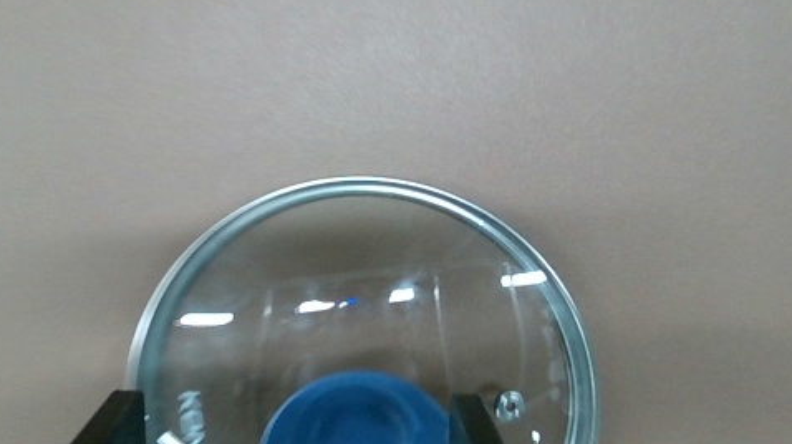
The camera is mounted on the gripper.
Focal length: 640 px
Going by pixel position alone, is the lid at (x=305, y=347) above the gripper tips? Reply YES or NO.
YES.
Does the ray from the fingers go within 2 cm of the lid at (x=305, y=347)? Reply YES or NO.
YES.
